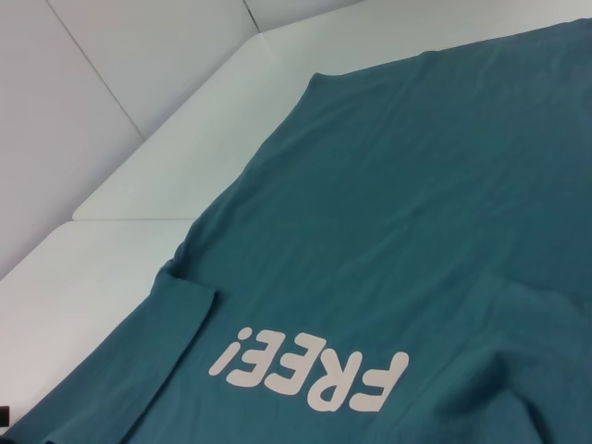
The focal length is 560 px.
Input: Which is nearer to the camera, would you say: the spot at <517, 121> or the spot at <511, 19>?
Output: the spot at <517, 121>
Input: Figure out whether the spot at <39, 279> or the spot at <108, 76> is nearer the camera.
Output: the spot at <39, 279>
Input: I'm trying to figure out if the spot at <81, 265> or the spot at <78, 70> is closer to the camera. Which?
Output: the spot at <81, 265>
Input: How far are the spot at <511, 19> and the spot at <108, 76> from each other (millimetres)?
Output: 654 mm
